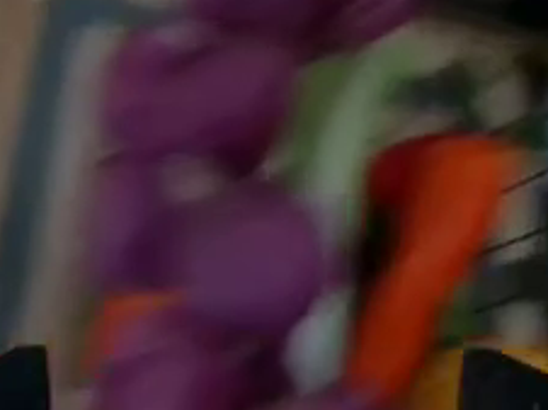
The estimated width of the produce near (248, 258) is 4.1 cm.
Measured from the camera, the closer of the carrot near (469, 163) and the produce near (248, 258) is the produce.
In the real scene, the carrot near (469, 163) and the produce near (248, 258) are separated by 17.0 cm, point to point.
